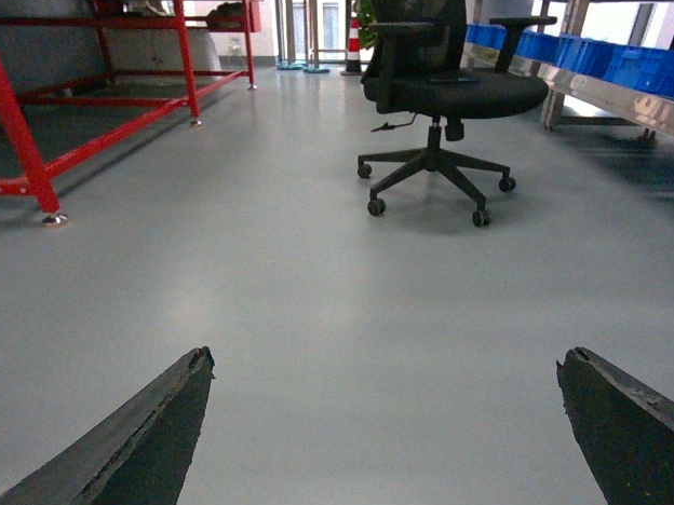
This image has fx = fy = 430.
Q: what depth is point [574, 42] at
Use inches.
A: 82.9
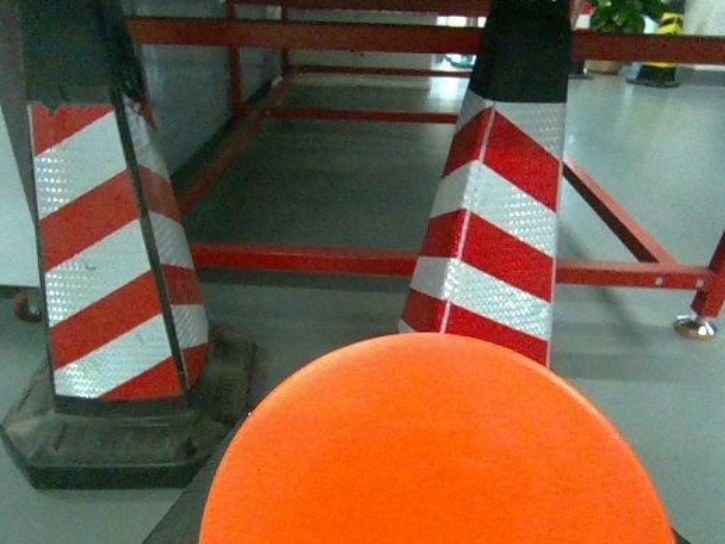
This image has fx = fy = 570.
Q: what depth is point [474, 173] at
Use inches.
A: 28.7
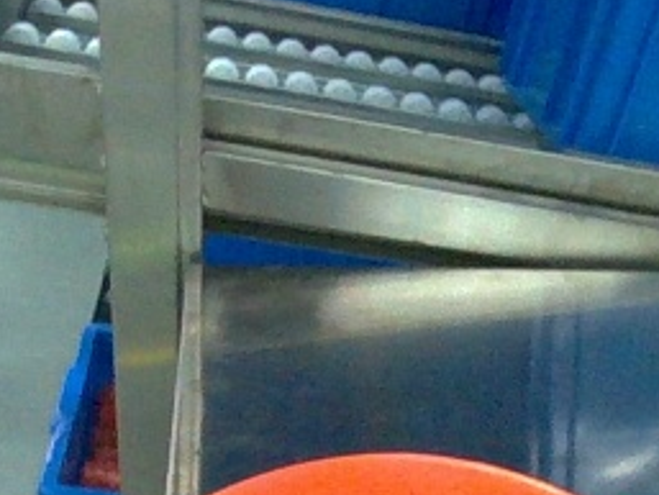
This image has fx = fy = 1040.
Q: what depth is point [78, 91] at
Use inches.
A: 28.4
